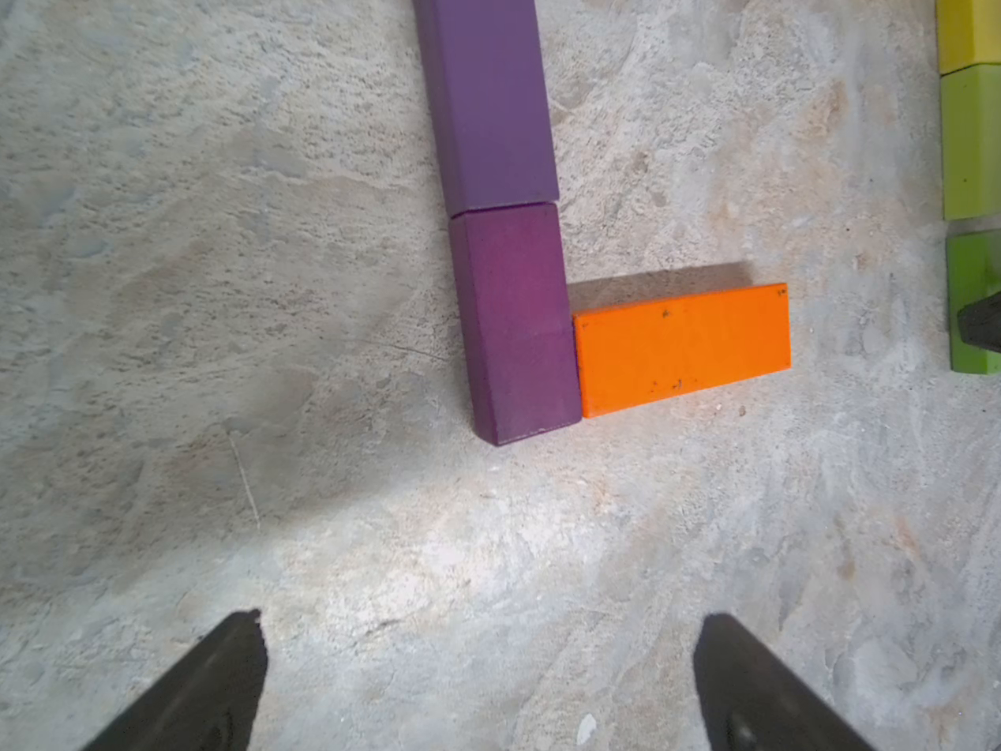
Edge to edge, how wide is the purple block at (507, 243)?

roughly 3.0 cm

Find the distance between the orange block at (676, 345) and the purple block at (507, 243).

roughly 6.3 cm

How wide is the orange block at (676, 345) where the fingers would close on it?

roughly 2.8 cm

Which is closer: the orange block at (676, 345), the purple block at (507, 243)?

the purple block

